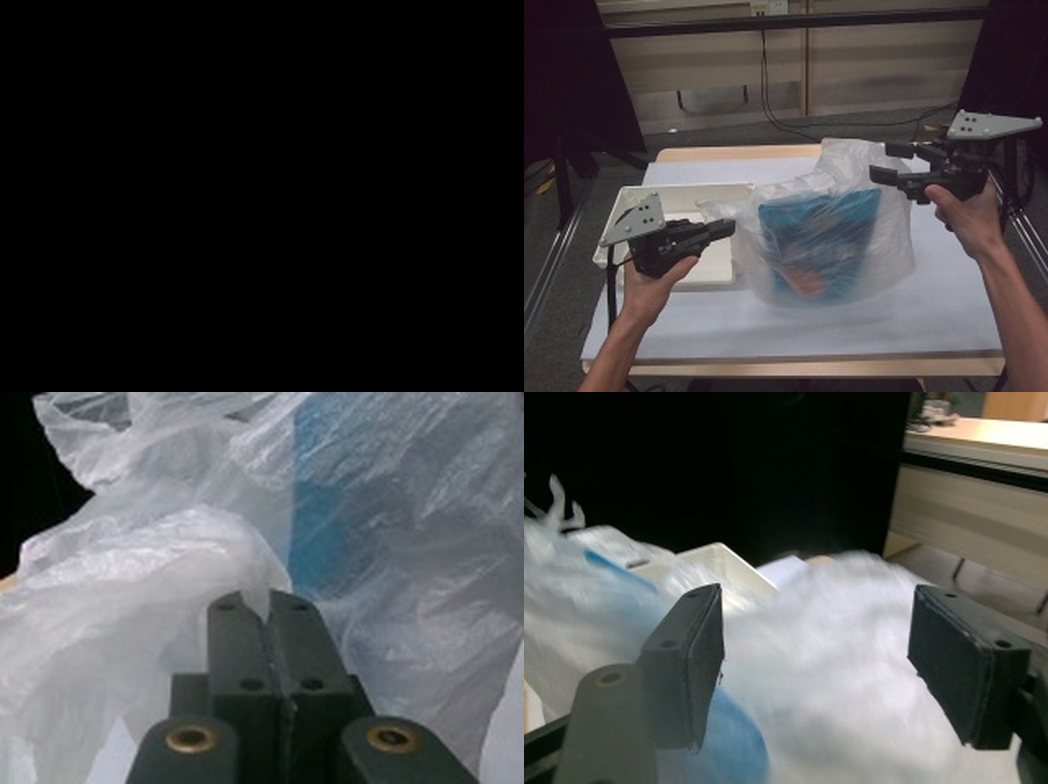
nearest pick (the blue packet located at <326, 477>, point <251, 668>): Point <251, 668>.
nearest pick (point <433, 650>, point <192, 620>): Point <192, 620>.
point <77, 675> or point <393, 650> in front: Point <77, 675>.
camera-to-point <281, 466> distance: 146 mm.
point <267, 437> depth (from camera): 145 mm.
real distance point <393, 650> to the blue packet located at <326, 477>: 49 mm.
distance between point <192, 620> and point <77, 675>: 31 mm.
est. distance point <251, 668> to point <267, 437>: 75 mm.
